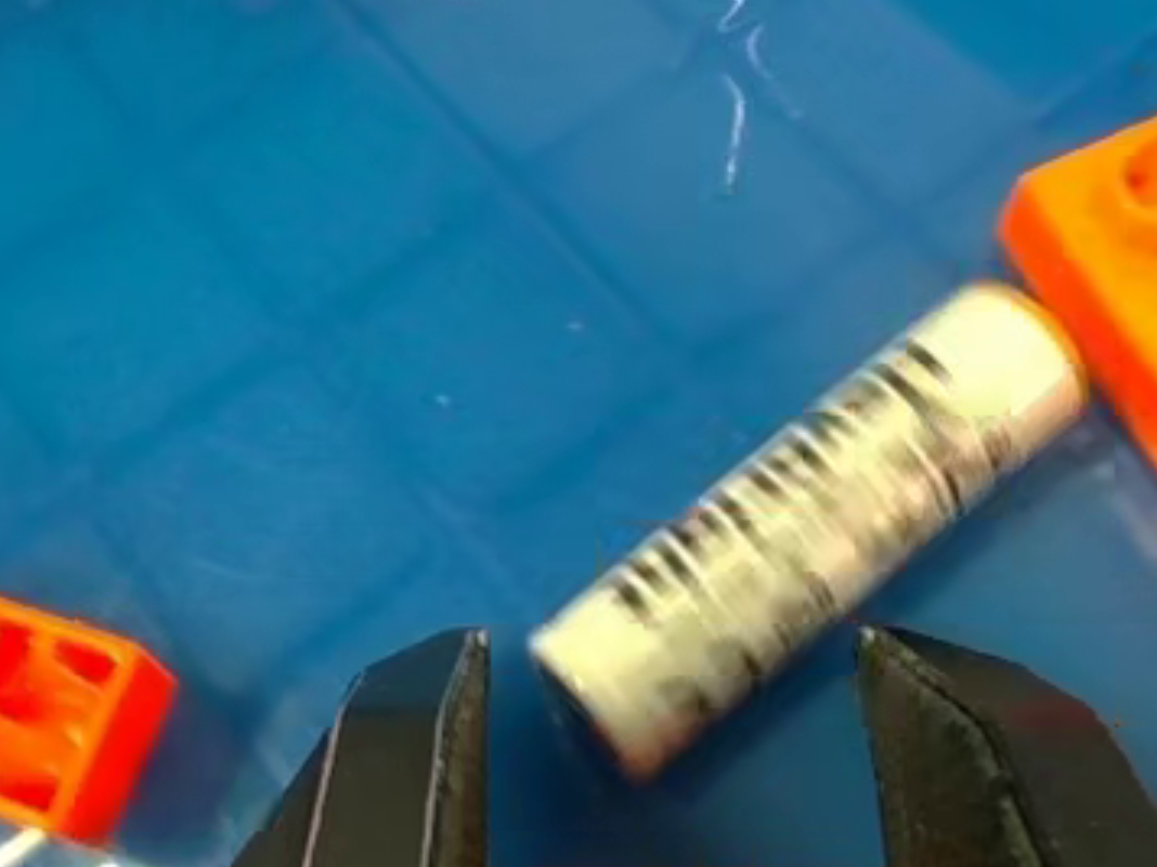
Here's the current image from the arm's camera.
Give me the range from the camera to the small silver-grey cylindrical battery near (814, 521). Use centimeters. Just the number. 11
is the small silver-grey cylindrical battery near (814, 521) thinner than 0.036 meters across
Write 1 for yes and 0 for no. 1
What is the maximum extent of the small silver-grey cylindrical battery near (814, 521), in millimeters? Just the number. 53
